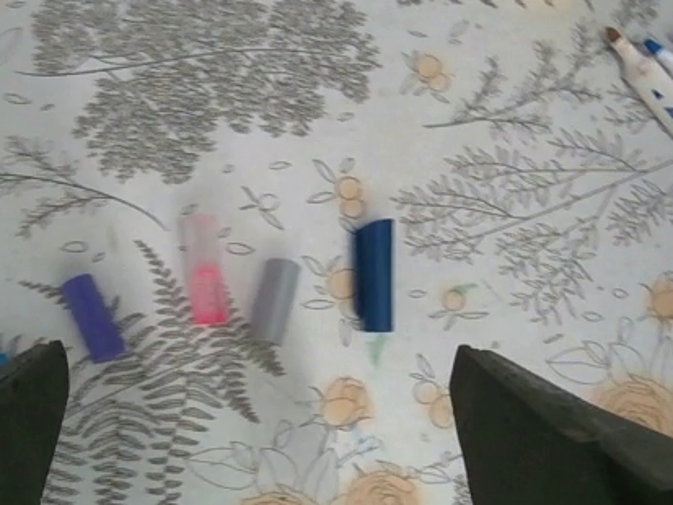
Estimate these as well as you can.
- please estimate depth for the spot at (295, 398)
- Approximately 0.254 m
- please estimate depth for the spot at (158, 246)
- Approximately 0.252 m
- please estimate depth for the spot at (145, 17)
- Approximately 0.265 m
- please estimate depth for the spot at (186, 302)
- Approximately 0.251 m
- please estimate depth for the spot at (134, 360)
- Approximately 0.243 m
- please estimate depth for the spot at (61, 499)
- Approximately 0.230 m
